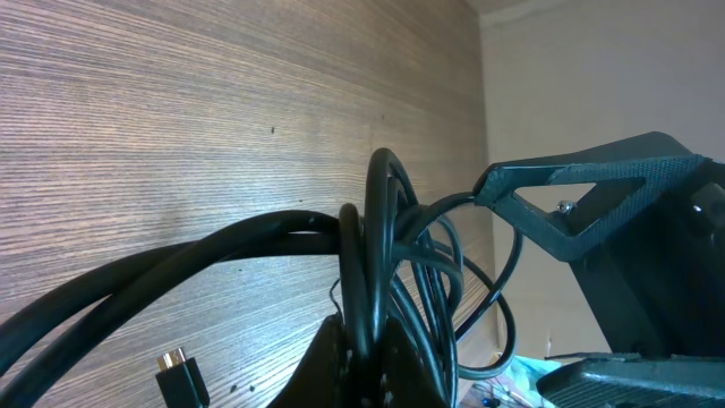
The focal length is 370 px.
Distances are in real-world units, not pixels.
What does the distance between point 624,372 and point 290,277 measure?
0.30m

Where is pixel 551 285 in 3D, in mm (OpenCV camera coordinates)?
(408, 173, 793)

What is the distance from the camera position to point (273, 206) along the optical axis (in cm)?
34.6

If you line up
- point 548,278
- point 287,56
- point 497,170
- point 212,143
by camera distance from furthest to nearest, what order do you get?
point 548,278 → point 287,56 → point 212,143 → point 497,170

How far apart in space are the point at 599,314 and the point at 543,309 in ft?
2.42

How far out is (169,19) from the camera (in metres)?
0.27

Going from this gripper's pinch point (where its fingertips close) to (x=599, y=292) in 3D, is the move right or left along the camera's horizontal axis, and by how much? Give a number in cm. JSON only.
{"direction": "right", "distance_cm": 10.5}

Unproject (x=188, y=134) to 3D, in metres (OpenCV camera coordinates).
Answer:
(-0.135, -0.055, 0.282)

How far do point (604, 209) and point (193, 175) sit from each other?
0.879 feet

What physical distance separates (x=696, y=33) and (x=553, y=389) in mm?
822

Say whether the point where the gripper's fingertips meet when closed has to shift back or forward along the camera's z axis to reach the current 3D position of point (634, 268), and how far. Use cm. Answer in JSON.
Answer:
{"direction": "forward", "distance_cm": 5.7}

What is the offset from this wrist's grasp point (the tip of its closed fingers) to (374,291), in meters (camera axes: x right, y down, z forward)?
(0.004, -0.014, -0.012)

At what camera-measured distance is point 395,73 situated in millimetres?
530

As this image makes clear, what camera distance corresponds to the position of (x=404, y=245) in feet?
0.37

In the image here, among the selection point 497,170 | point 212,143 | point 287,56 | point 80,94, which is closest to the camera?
point 497,170

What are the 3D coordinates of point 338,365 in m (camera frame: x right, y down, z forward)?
(-0.005, 0.032, 0.074)

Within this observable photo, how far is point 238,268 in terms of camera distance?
1.028 ft

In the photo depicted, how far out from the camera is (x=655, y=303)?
5.65 inches

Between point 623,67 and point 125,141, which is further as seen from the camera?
point 623,67

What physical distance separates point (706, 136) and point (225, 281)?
2.622 ft

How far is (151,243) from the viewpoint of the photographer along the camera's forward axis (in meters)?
0.26

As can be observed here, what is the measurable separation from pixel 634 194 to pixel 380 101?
38.5 cm

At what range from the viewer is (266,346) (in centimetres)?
33.5

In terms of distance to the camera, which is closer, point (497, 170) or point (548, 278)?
point (497, 170)

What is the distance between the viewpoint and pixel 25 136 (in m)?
0.21

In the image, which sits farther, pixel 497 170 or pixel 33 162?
pixel 33 162

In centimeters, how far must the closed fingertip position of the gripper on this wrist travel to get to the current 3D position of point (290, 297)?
27.9
